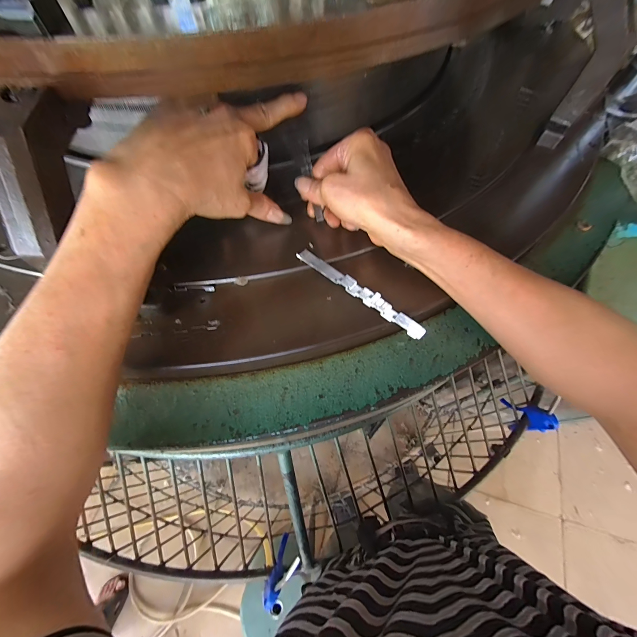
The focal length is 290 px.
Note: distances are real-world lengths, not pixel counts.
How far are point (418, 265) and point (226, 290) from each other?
7.16 inches

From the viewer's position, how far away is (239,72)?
0.585 feet

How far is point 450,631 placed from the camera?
249 millimetres

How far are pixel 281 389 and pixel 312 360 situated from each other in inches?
1.59

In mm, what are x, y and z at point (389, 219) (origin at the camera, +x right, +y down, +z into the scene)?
(58, -81, 232)

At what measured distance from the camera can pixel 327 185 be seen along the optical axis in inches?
9.78

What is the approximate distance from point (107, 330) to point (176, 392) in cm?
10.8

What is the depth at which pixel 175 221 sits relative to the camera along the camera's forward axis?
19.5 centimetres

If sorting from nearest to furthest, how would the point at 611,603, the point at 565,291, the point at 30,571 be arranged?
the point at 30,571, the point at 565,291, the point at 611,603

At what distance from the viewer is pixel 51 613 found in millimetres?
156

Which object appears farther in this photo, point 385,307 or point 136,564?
point 136,564

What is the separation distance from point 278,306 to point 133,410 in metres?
0.162

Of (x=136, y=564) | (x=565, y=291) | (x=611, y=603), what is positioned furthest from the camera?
(x=611, y=603)

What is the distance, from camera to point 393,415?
150.8 centimetres

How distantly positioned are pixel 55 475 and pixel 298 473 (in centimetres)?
136.4

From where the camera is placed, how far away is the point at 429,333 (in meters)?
0.292

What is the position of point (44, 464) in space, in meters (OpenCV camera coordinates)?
(-0.157, 0.084, 0.164)

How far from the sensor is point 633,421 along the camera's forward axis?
8.93 inches

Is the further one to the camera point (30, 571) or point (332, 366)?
point (332, 366)

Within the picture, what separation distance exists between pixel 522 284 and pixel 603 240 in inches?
8.88

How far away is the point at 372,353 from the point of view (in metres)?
0.283

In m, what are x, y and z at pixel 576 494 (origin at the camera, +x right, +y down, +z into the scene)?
(1.217, 0.831, 1.346)

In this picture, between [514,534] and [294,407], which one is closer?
[294,407]
